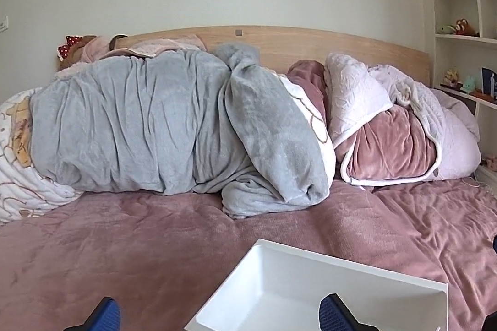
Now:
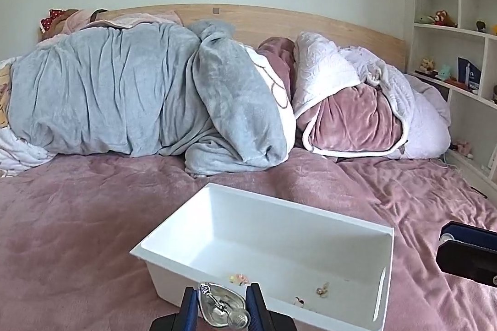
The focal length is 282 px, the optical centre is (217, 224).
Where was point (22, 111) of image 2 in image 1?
[45, 149]
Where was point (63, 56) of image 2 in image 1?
[85, 90]
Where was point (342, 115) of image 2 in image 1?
[379, 143]
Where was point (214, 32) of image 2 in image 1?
[242, 58]
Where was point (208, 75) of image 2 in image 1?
[243, 109]
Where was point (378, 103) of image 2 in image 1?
[411, 126]
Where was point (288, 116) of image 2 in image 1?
[329, 151]
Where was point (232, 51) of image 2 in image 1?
[267, 82]
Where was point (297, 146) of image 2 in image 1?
[336, 179]
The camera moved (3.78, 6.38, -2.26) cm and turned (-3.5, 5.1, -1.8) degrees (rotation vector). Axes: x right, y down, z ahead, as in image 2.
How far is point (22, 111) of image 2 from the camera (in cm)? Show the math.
Same point in image 1: (45, 149)
Lens distortion: too large to triangulate
Depth by eye ≈ 61.1 cm
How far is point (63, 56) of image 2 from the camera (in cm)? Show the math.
Same point in image 1: (85, 90)
Lens distortion: too large to triangulate
Depth by eye ≈ 63.1 cm
